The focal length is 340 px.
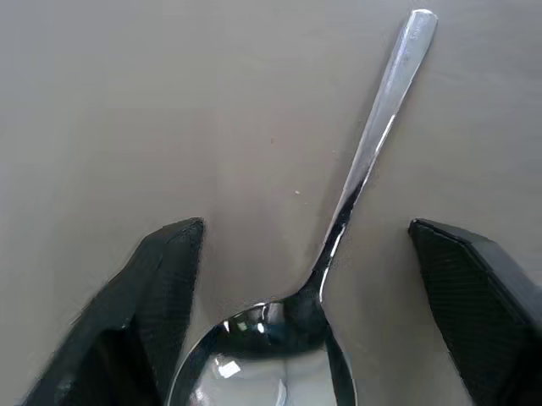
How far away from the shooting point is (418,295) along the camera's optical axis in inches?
3.71

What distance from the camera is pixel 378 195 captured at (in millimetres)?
104

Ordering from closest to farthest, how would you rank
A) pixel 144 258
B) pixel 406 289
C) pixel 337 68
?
pixel 144 258, pixel 406 289, pixel 337 68

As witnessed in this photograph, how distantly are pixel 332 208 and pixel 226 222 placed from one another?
0.034 meters

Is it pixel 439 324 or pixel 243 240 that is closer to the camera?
pixel 439 324

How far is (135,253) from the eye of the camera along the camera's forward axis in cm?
7.2

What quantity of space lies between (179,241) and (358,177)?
2.33 inches

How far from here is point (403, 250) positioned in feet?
0.324

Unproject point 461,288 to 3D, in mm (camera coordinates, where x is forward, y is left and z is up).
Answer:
(75, -43, -19)

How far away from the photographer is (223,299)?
10.3cm

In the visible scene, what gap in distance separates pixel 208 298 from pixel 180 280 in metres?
0.024

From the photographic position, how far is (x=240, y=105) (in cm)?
12.2

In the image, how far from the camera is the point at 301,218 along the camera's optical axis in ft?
0.349

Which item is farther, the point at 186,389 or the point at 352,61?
the point at 352,61

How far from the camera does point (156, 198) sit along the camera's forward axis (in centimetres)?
11.2

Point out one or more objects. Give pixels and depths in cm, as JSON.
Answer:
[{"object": "silver spoon", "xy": [373, 144], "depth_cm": 11.0}]

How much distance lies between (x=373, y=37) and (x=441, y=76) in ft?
0.097

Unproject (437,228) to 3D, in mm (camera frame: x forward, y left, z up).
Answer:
(88, -43, -7)
